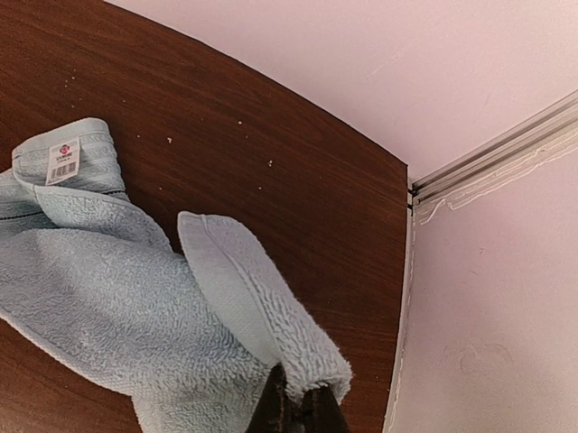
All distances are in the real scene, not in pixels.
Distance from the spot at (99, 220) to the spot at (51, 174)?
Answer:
Best guess: 0.061 m.
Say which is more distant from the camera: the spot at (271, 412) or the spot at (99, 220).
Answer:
It's the spot at (99, 220).
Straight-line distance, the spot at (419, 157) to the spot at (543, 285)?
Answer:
approx 0.267 m
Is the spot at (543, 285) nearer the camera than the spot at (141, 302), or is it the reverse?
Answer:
Looks like the spot at (141, 302).
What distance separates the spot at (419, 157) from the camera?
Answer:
It's roughly 0.447 m from the lens.
